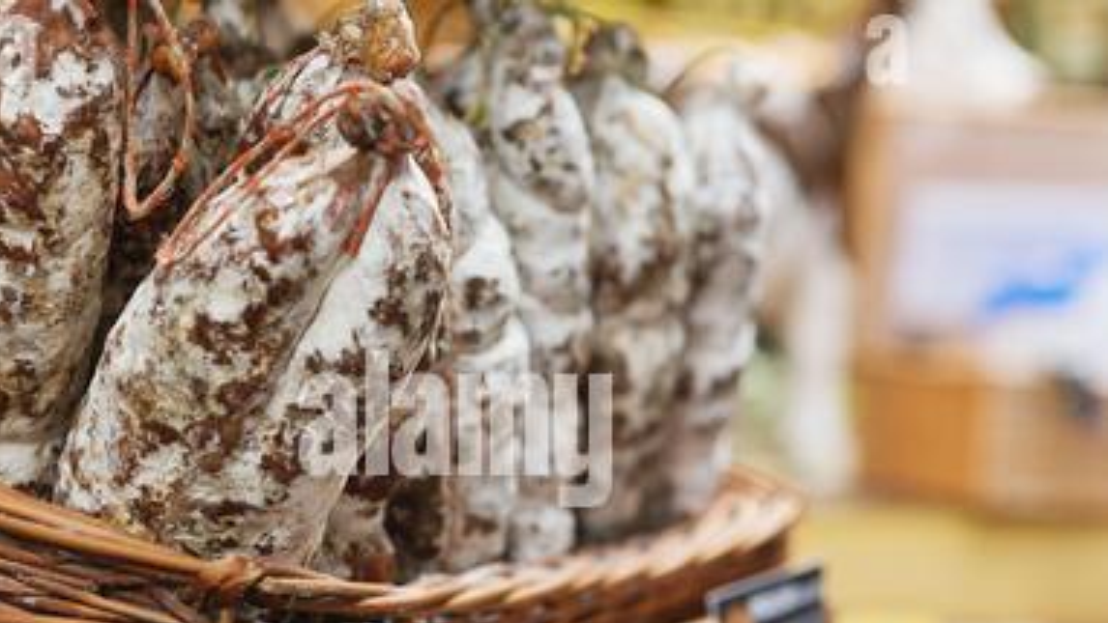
The estimated depth of the cured sausage seen at (636, 270) from the camera is 92 cm.
When pixel (105, 137) and pixel (633, 470) are compared by camera distance, the farther is pixel (633, 470).
Looking through the camera, pixel (433, 473) is about 83 cm away.
From the viewpoint of this photo, pixel (540, 27) is 88 cm away.
The Euclidean distance from the cured sausage seen at (636, 270) to pixel (105, 137) measures 24 cm.
Going straight from pixel (433, 473) to pixel (540, 27) covers 15 cm.
